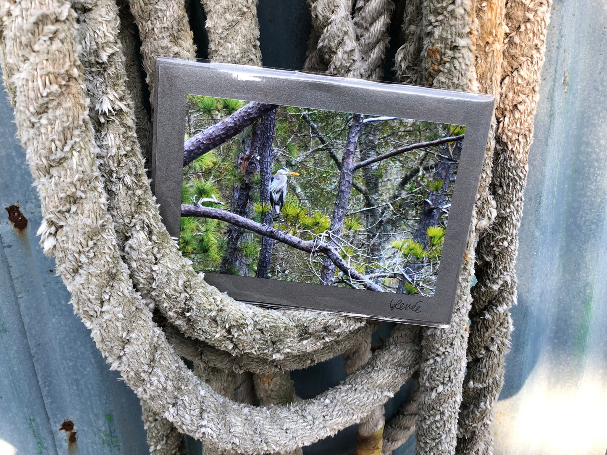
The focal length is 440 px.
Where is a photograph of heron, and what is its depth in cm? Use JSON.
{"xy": [317, 194], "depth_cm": 24.0}
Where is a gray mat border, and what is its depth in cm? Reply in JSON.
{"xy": [332, 100], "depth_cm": 22.7}
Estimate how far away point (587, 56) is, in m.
0.303
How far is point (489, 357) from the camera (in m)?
0.280
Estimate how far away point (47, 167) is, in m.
0.200
